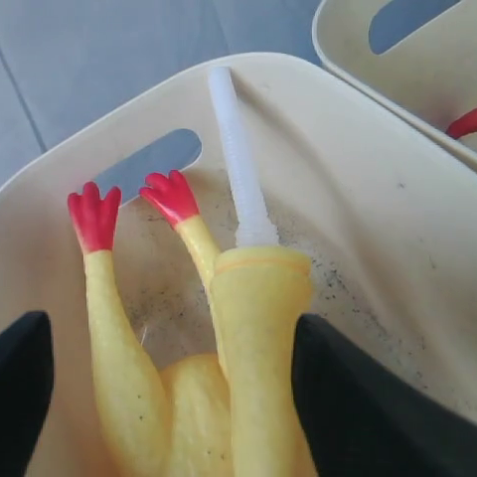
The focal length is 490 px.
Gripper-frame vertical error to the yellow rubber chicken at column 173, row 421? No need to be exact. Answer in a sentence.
The gripper should go 3 in down.
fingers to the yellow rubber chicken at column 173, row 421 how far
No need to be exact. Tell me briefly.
About 4 in.
